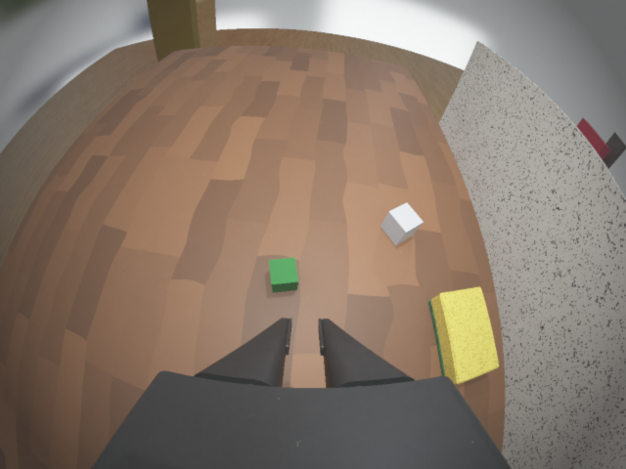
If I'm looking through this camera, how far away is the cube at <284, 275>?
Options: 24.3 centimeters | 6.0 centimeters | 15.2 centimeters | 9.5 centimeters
24.3 centimeters
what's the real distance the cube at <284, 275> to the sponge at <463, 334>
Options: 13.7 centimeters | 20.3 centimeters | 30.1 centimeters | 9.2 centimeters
20.3 centimeters
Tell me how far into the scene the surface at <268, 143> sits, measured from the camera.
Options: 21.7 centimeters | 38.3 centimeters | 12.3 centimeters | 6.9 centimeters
38.3 centimeters
